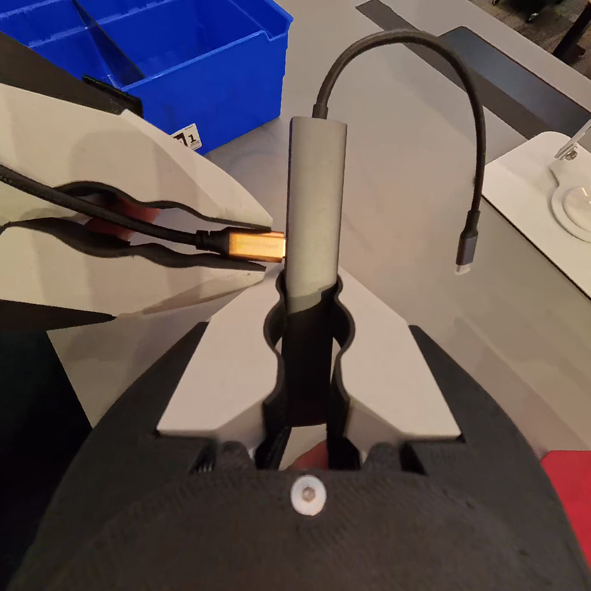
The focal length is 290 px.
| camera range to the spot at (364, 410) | 6.7 cm |
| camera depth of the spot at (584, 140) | 36.8 cm |
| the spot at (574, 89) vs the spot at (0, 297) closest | the spot at (0, 297) |
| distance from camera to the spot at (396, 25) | 45.1 cm |
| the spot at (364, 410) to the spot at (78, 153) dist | 11.1 cm |
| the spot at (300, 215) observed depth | 10.9 cm |
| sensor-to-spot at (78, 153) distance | 9.3 cm |
